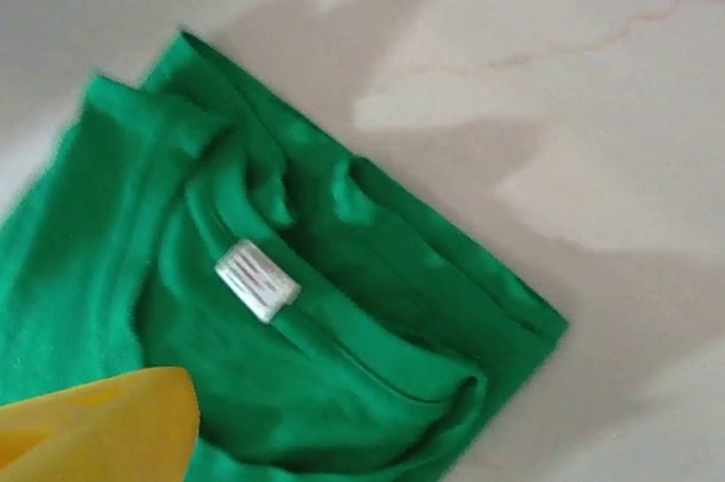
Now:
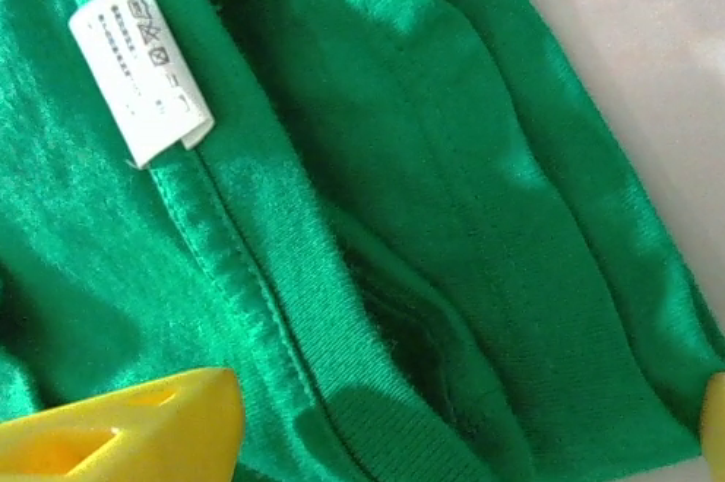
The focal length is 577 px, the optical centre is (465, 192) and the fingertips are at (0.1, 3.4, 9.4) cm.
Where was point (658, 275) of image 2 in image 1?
[502, 278]
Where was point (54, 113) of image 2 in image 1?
[215, 315]
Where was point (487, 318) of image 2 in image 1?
[442, 330]
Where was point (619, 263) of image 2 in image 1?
[485, 281]
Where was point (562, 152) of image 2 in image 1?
[448, 247]
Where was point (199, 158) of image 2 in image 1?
[295, 307]
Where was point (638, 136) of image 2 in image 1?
[476, 232]
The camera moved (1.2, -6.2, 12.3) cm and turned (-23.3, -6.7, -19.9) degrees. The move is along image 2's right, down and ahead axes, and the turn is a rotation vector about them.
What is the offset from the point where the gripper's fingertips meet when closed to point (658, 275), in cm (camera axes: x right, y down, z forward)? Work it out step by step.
Same point in image 1: (502, 278)
Lens distortion: small
Without the rotation = (502, 278) rotated by (23.3, 6.7, 19.9) degrees = (580, 64)
Shift in y = 64 − 275 = -211 px
Pixels from centre = 64 − 192 = -128 px
Depth = (focal length × move down − pixels from centre × move ahead) / shift = (577 × (-6.2) − (-128) × 12.3) / (-211) = (-3577.4 − (-1574.4)) / (-211) = -2003 / (-211) = 9.5 cm
Right of the camera = (x − centre x) × depth / focal length = (658 − 465) × 9.5 / 577 = 3.2 cm
Down from the camera = (y − centre y) × depth / focal length = (275 − 192) × 9.5 / 577 = 1.4 cm
Offset = (right, down, depth) − fingertips = (3.2, 1.4, 9.5) − (0.1, 3.4, 9.4) = (3.1, -2.0, 0.1) cm
Between the fingers? maybe
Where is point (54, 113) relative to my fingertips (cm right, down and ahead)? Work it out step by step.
Same point in image 1: (215, 315)
Lens distortion: small
Without the rotation = (215, 315) rotated by (23.3, 6.7, 19.9) degrees = (300, 1)
Shift in x = 300 − 54 = 246 px
Pixels from centre = 300 − 465 = -165 px
Depth = (focal length × move right − pixels from centre × move ahead) / shift = (577 × 1.2 − (-165) × 12.3) / 246 = (692.4 − (-2029.5)) / 246 = 2721.9 / 246 = 11.1 cm
Right of the camera = (x − centre x) × depth / focal length = (54 − 465) × 11.1 / 577 = -7.9 cm
Down from the camera = (y − centre y) × depth / focal length = (113 − 192) × 11.1 / 577 = -1.5 cm
Offset = (right, down, depth) − fingertips = (-7.9, -1.5, 11.1) − (0.1, 3.4, 9.4) = (-8.0, -4.9, 1.7) cm
Between the fingers? no
